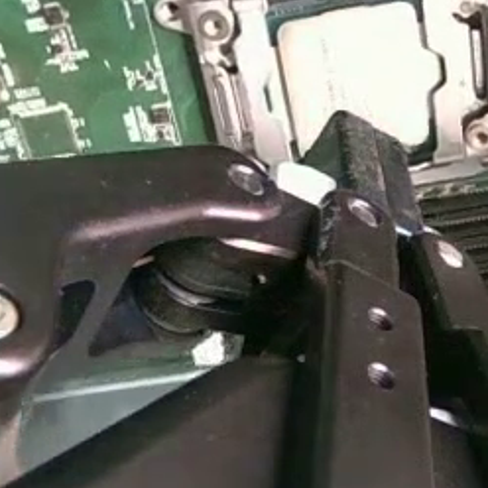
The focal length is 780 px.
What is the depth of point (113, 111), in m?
0.24
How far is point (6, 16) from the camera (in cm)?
22.3
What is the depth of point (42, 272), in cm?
7.7
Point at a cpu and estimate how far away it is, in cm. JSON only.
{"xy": [355, 67], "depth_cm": 22.2}
